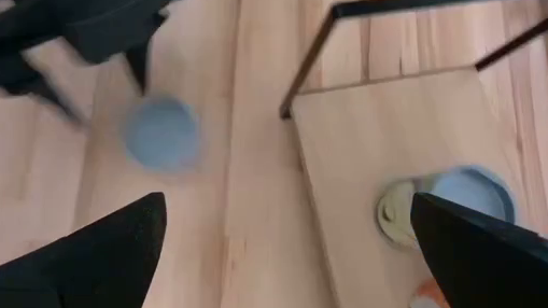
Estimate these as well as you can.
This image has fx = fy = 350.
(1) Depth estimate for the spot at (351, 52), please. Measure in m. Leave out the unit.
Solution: 0.390
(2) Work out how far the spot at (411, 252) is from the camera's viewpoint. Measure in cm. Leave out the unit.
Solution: 31.0
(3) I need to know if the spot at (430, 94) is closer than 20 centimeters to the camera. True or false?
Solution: False
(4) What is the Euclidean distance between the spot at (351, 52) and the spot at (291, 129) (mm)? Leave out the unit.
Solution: 115
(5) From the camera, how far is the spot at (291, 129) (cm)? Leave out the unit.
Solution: 36.3
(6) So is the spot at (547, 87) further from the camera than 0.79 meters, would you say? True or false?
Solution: False
